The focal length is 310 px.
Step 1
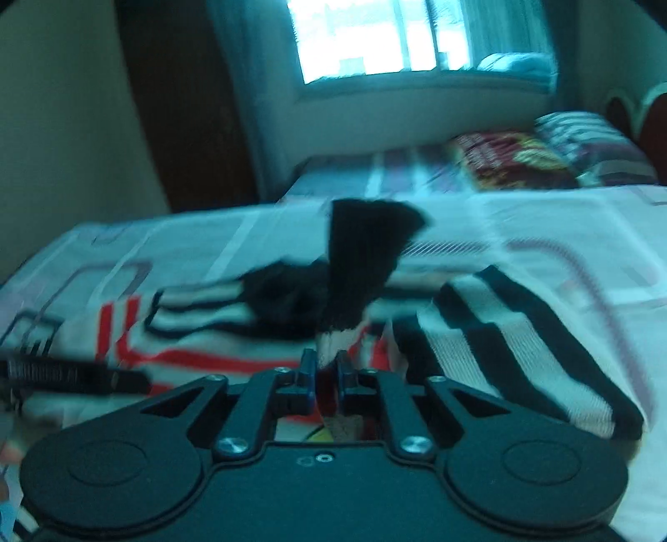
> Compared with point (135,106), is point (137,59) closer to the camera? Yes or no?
Yes
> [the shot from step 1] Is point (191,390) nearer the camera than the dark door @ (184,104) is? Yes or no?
Yes
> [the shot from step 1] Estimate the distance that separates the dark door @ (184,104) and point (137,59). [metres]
Around 0.57 m.
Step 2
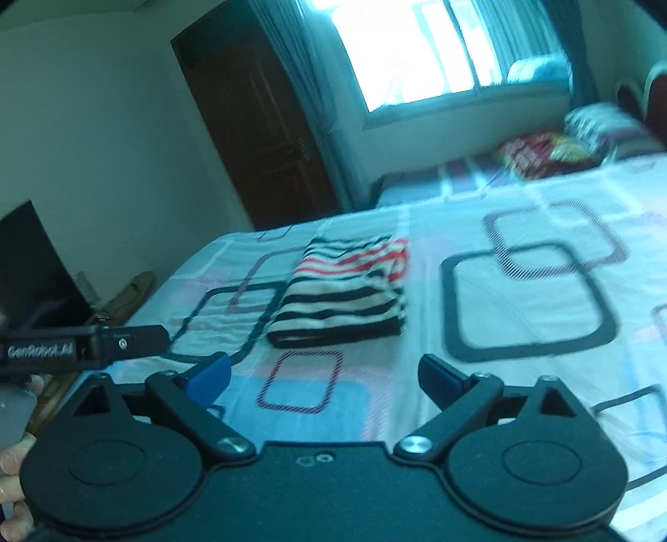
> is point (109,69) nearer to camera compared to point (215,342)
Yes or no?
No
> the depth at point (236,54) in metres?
Maybe 1.73 m.
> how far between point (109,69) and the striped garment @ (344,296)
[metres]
2.22 m
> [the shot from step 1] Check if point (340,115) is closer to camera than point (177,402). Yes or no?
No
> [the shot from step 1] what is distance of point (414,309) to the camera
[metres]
Roughly 0.25 m.
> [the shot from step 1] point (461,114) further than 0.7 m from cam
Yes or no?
Yes
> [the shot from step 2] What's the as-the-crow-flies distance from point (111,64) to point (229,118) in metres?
The distance is about 1.06 m.
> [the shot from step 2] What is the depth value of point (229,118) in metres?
Maybe 2.07 m.
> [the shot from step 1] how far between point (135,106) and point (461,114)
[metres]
My estimate is 2.19 m.
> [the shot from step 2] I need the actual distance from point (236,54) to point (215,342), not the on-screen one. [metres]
About 2.18 m.
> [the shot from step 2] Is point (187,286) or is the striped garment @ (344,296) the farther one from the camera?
Point (187,286).
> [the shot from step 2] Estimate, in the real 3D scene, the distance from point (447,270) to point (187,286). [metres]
Somewhere around 0.66 m.
